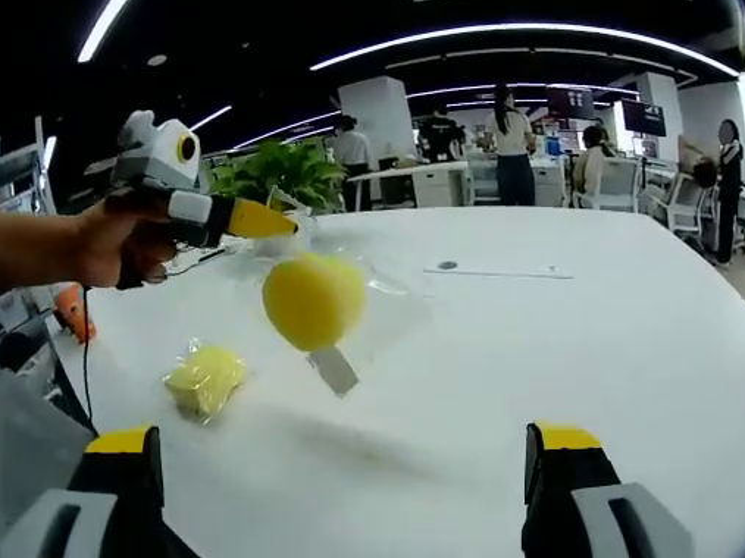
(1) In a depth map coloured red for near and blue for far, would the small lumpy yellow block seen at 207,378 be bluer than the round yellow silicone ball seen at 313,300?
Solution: yes
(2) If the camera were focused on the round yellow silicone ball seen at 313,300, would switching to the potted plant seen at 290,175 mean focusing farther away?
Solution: yes
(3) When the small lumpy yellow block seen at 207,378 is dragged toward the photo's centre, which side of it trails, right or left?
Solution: left
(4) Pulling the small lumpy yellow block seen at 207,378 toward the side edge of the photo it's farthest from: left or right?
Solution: right
